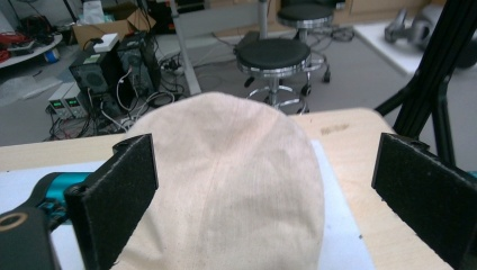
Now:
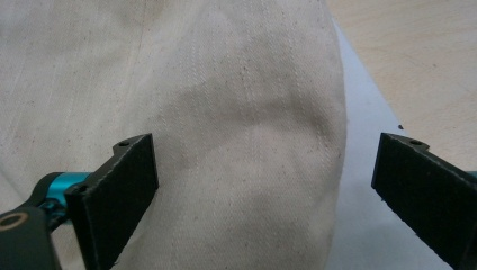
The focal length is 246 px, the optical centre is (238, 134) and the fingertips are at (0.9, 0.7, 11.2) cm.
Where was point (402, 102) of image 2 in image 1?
[366, 221]
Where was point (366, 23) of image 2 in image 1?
[349, 164]
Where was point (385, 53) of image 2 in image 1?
[359, 186]
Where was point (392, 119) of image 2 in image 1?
[355, 231]
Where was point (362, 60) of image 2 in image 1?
[343, 189]
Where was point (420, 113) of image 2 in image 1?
[376, 230]
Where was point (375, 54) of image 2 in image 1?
[352, 186]
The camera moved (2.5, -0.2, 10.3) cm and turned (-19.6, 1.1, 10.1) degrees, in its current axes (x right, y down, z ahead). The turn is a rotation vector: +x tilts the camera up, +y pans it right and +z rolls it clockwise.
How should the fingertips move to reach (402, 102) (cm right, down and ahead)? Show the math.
In image 1: (366, 221)
Lens distortion: small
With the camera's turn undone = (366, 221) rotated by (19.6, -1.1, -10.1) degrees = (360, 112)
Shift in x = 360 − 402 = -42 px
Pixels from centre = 360 − 238 = 122 px
Depth = (focal length × move right − pixels from centre × move ahead) / shift = (246 × 2.5 − 122 × 10.3) / (-42) = (615 − 1256.6) / (-42) = -641.6 / (-42) = 15.3 cm
Right of the camera = (x − centre x) × depth / focal length = (402 − 238) × 15.3 / 246 = 10.2 cm
Down from the camera = (y − centre y) × depth / focal length = (102 − 134) × 15.3 / 246 = -2.0 cm
Offset = (right, down, depth) − fingertips = (10.2, -2.0, 15.3) − (0.9, 0.7, 11.2) = (9.3, -2.7, 4.1) cm
If I closed now, would that point be between the fingertips? no
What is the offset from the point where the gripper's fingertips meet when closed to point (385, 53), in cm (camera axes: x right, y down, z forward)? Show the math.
In image 1: (359, 186)
Lens distortion: small
With the camera's turn undone = (359, 186) rotated by (19.6, -1.1, -10.1) degrees = (353, 80)
Shift in x = 353 − 385 = -32 px
Pixels from centre = 353 − 238 = 115 px
Depth = (focal length × move right − pixels from centre × move ahead) / shift = (246 × 2.5 − 115 × 10.3) / (-32) = (615 − 1184.5) / (-32) = -569.5 / (-32) = 17.8 cm
Right of the camera = (x − centre x) × depth / focal length = (385 − 238) × 17.8 / 246 = 10.6 cm
Down from the camera = (y − centre y) × depth / focal length = (53 − 134) × 17.8 / 246 = -5.9 cm
Offset = (right, down, depth) − fingertips = (10.6, -5.9, 17.8) − (0.9, 0.7, 11.2) = (9.7, -6.6, 6.6) cm
If I closed now, would that point be between the fingertips? no
